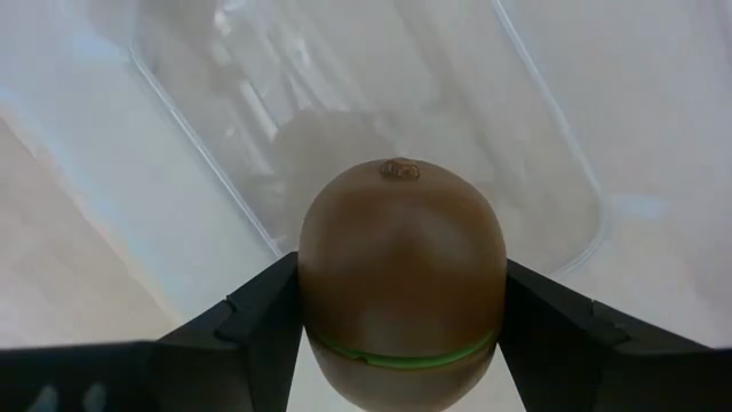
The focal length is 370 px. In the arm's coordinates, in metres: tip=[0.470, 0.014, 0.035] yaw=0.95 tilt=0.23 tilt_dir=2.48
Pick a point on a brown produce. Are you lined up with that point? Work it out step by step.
Brown produce: at (400, 275)
Spot straight below the gripper: (403, 274)
Gap right in the picture: about -0.003 m
Gap up in the picture: about 0.010 m
Picture right, in the arm's axes = (cos(yaw), sin(yaw)) = (cos(0.95), sin(0.95)) = (0.582, 0.813)
Picture up, in the arm's axes = (-sin(yaw), cos(yaw)) = (-0.813, 0.582)
Move = gap right * picture right + gap up * picture up = -0.003 * (0.582, 0.813) + 0.010 * (-0.813, 0.582) = (-0.010, 0.003) m
Goal = tip + move = (0.470, 0.014) + (-0.010, 0.003) = (0.460, 0.017) m
Length of the move = sqrt((-0.010)^2 + 0.003^2) = 0.010 m
Lined up (within 0.02 m)? 0.010 < 0.02, so yes
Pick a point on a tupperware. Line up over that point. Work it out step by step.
Tupperware: at (549, 172)
Spot straight below the gripper: (403, 274)
Gap right in the picture: about 0.060 m
Gap up in the picture: about 0.030 m
Picture right, in the arm's axes = (cos(yaw), sin(yaw)) = (cos(0.95), sin(0.95)) = (0.582, 0.813)
Picture up, in the arm's axes = (-sin(yaw), cos(yaw)) = (-0.813, 0.582)
Move = gap right * picture right + gap up * picture up = 0.060 * (0.582, 0.813) + 0.030 * (-0.813, 0.582) = (0.011, 0.066) m
Goal = tip + move = (0.470, 0.014) + (0.011, 0.066) = (0.481, 0.080) m
Length of the move = sqrt(0.011^2 + 0.066^2) = 0.067 m
Lined up to begin with (within 0.02 m)? 0.067 >= 0.02, so no
